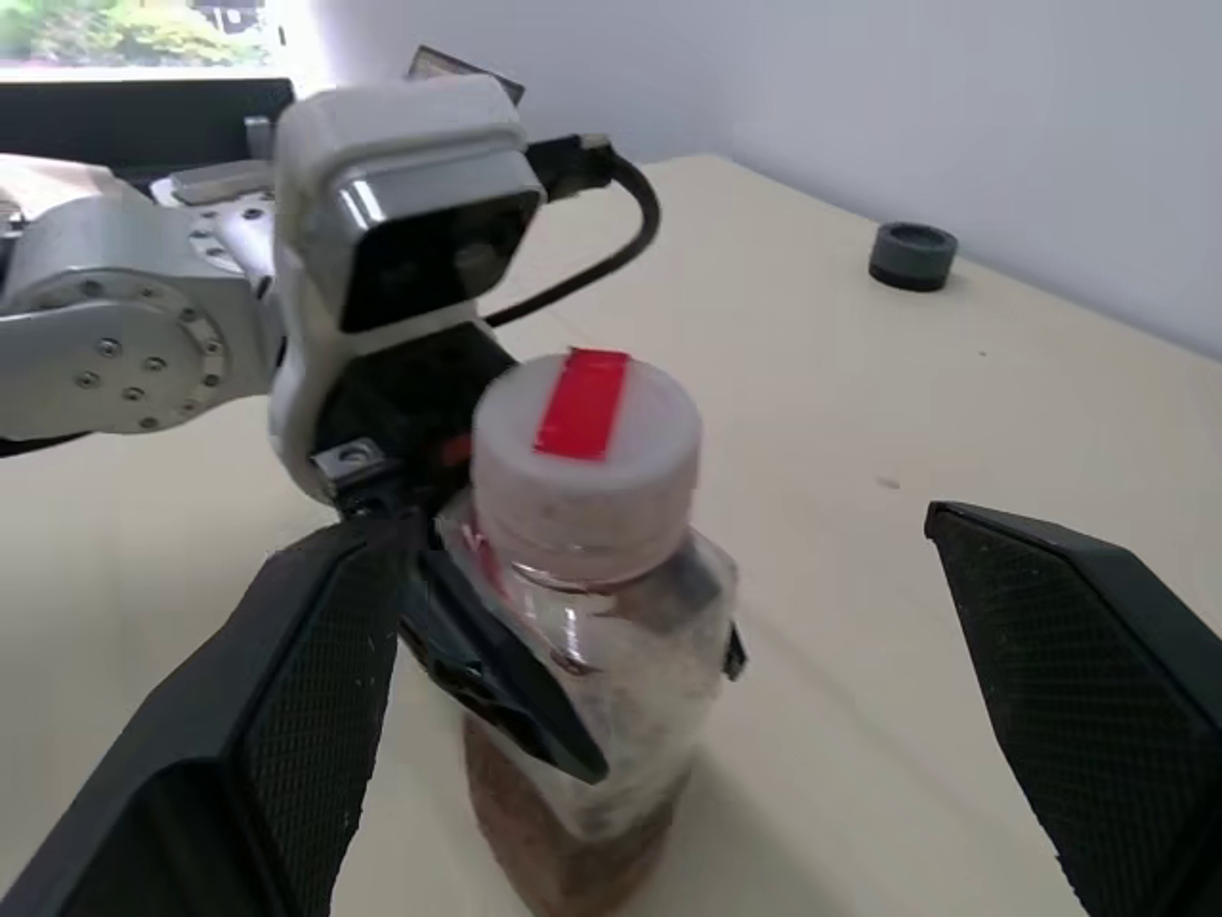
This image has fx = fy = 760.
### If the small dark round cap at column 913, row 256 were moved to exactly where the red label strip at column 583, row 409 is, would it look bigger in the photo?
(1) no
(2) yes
2

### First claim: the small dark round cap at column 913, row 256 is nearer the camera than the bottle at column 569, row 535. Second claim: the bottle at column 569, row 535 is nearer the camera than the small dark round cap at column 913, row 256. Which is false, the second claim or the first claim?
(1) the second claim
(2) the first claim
2

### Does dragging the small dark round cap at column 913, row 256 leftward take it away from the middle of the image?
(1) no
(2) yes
1

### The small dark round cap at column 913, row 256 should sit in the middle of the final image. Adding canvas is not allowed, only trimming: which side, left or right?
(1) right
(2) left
2

